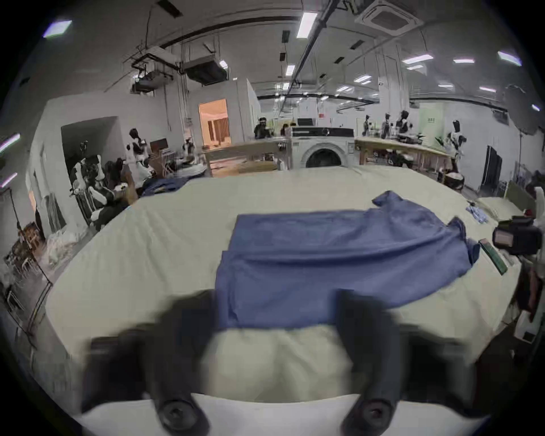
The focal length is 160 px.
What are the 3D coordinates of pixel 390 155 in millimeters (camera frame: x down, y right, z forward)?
(-1729, 3213, 3431)

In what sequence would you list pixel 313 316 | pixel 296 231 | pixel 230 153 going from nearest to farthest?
pixel 313 316
pixel 296 231
pixel 230 153

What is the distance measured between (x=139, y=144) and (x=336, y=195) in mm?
3864

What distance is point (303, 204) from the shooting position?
20.52 inches

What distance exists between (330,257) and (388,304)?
0.137m

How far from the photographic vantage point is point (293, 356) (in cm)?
15.9

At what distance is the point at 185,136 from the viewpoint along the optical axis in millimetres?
4862

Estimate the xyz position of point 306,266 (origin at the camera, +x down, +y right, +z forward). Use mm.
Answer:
(88, 60, 281)

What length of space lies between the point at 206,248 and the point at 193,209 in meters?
0.262

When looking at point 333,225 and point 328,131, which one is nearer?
point 333,225

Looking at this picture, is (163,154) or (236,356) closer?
(236,356)

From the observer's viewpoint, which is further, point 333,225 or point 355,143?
point 355,143

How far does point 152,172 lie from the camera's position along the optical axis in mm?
2839

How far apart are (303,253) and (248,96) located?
21.566 ft

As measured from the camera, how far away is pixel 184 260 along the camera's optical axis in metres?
0.325

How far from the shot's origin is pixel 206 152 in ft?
4.463

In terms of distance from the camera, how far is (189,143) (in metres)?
3.128

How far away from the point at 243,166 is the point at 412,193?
180.1 centimetres

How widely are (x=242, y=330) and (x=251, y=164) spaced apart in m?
1.975

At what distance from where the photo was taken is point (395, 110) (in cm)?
406.1

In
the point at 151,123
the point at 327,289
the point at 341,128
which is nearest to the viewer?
the point at 327,289

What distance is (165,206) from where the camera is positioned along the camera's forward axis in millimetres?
621

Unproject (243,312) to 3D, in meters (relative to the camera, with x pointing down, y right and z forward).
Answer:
(0.143, -0.044, 0.217)
